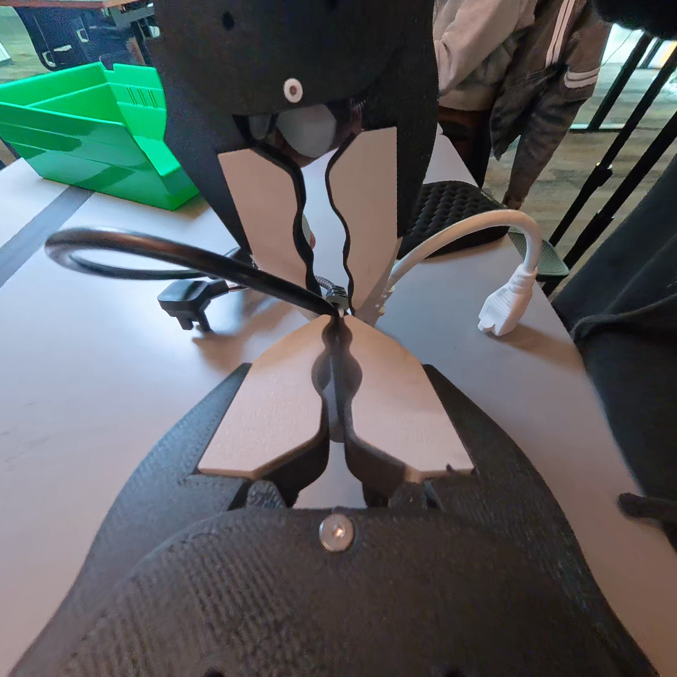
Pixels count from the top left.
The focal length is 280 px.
How far does the green bin at pixel x=84, y=135 lie from the point of view of this shot?
Options: 19.0cm | 33.0cm

33.0cm

What depth does the camera see the white connector at pixel x=505, y=307 at?
Options: 23.1cm | 46.7cm | 11.4cm

23.1cm

How far is the table at pixel x=91, y=384 from where the picture was taken?
Options: 22.8cm | 84.9cm | 11.8cm | 44.0cm

22.8cm

Which of the person at pixel x=512, y=73 and the point at x=628, y=400 is at the front, depth-wise?
Options: the point at x=628, y=400 | the person at pixel x=512, y=73

the point at x=628, y=400

